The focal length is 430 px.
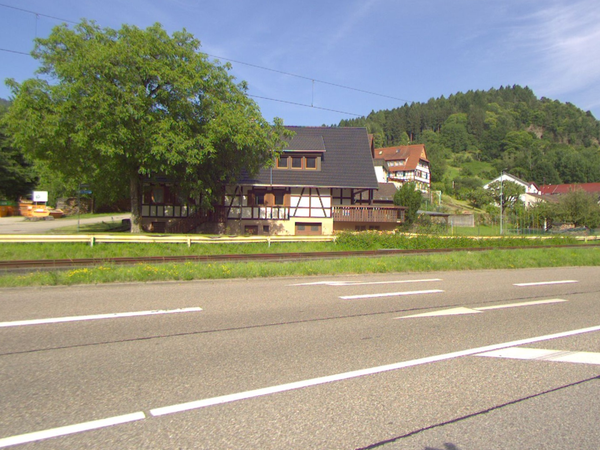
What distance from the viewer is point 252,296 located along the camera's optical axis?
8281 millimetres

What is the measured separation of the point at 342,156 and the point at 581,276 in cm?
2392

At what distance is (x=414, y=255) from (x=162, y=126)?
15992mm

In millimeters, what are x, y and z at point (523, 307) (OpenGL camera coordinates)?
(4091, -1446, -8022)

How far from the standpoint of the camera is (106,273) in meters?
9.39

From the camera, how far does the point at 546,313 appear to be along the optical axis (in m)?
7.55

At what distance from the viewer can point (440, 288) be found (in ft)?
33.2

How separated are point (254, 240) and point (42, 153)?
13363 millimetres

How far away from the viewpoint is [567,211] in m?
61.0

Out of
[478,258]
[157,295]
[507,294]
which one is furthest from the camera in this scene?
[478,258]

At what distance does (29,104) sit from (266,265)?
16.9 meters

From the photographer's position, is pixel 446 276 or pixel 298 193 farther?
pixel 298 193

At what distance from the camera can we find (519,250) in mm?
17769

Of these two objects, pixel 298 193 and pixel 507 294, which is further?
pixel 298 193

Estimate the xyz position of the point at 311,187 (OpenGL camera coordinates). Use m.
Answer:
(0.92, 2.78, -33.98)

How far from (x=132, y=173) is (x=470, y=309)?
78.0 feet

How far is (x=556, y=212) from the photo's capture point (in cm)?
6294

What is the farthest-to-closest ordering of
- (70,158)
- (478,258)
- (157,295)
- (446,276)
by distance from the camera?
(70,158), (478,258), (446,276), (157,295)

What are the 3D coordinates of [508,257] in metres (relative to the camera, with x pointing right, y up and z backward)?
(7.84, -1.16, -16.44)

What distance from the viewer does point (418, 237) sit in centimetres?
2607

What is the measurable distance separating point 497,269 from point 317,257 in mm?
5972

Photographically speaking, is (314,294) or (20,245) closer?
(314,294)

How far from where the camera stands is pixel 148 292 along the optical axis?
8340mm
